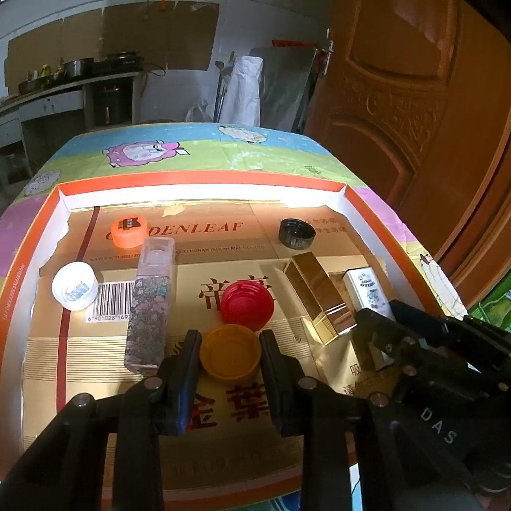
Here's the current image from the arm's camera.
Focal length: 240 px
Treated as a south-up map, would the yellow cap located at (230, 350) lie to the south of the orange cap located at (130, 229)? no
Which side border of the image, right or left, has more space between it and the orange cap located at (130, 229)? right
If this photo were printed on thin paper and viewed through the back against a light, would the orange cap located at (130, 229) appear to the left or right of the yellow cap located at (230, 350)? right
